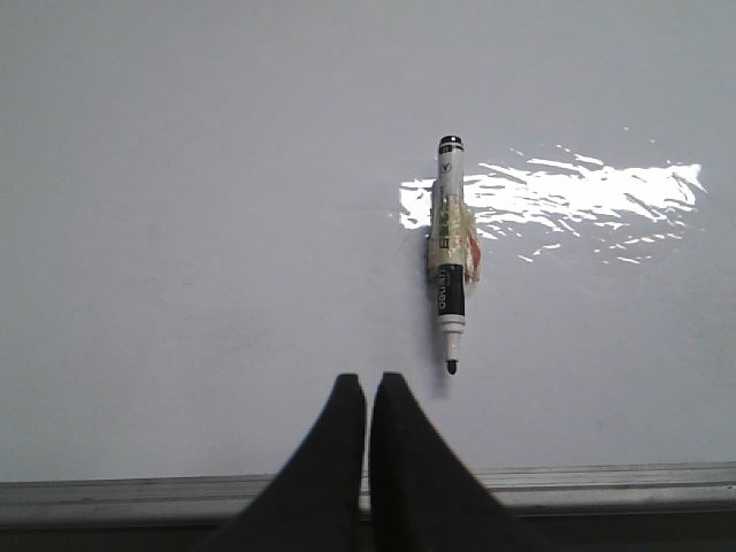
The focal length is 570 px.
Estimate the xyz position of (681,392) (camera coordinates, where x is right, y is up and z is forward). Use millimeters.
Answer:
(166, -74, 304)

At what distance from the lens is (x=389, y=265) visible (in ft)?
1.087

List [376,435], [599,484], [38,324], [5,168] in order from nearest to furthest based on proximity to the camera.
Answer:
[376,435] < [599,484] < [38,324] < [5,168]

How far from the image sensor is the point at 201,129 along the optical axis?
1.204ft

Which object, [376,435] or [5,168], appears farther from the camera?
[5,168]

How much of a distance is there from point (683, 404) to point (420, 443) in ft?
0.891

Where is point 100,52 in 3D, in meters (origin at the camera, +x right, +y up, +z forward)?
(-0.182, 0.136, 0.389)

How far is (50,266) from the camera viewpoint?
0.328 m

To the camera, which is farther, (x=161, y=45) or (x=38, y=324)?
(x=161, y=45)

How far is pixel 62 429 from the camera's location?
293 mm

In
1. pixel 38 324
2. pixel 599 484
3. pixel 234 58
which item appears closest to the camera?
pixel 599 484

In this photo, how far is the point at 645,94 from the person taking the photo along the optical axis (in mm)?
380

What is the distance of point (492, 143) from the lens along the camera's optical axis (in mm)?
365

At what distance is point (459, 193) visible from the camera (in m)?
0.321

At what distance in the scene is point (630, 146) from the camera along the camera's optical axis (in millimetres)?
364

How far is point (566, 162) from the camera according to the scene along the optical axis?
1.180ft

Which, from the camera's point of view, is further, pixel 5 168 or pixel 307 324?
pixel 5 168

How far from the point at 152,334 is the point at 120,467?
68 mm

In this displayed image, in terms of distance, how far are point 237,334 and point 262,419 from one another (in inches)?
1.91

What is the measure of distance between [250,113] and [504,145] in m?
0.166

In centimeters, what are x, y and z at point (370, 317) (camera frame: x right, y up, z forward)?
(0.1, -3.7, 31.8)

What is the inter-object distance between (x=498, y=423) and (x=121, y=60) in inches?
13.14

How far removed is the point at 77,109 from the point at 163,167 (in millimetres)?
74
